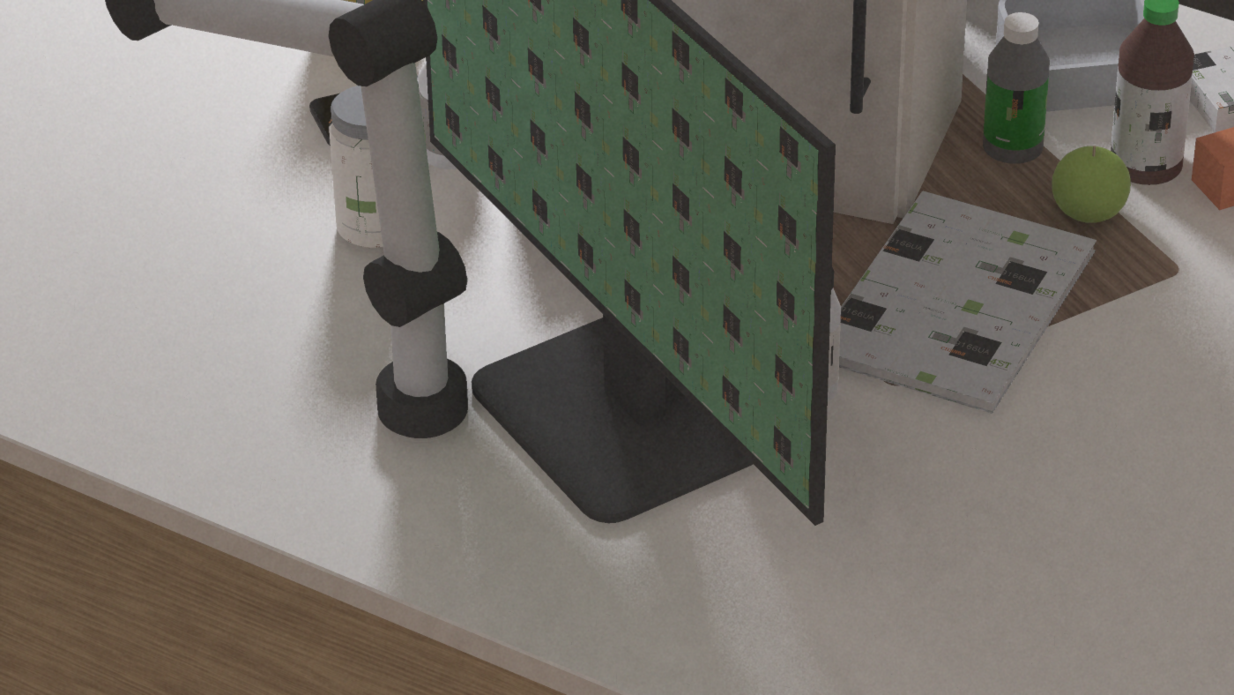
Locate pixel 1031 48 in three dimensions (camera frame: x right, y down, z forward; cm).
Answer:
(36.4, -26.2, 336.4)

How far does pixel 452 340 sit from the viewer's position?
10.658 ft

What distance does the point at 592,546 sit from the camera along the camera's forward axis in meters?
3.05

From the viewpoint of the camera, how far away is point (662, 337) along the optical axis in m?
3.02

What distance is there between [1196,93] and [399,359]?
32.44 inches

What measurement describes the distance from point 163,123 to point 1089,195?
84.1 centimetres

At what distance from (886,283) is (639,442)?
0.29m

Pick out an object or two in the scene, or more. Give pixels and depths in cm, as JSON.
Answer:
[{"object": "monitor", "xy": [651, 242], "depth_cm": 297.7}, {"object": "bottle", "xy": [1016, 93], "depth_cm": 337.7}]

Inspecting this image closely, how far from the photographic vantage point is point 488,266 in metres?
3.32

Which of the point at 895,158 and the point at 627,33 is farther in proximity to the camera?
the point at 895,158

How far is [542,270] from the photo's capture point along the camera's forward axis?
3319 millimetres

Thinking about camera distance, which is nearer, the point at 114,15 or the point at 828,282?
the point at 828,282

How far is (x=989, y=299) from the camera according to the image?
10.701 feet

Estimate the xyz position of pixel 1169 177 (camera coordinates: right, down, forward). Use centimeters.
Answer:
(49.0, -15.1, 340.4)

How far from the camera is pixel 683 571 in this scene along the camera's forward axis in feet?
9.93

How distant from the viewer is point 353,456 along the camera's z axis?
3136 millimetres

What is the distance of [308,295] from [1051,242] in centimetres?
64.2

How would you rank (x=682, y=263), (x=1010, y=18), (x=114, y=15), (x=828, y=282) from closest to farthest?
(x=828, y=282) → (x=682, y=263) → (x=114, y=15) → (x=1010, y=18)
